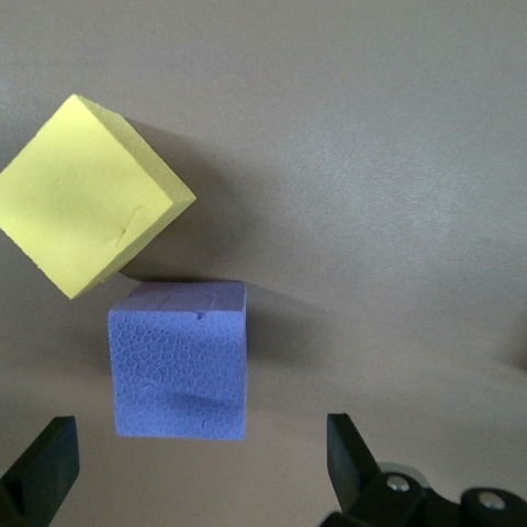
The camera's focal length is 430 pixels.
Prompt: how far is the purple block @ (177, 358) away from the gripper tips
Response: About 3.0 centimeters.

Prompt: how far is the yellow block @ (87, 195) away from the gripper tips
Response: About 10.1 centimeters.

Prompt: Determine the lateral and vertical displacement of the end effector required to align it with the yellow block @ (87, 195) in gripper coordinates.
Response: 4.8 centimeters to the left, then 8.6 centimeters up.

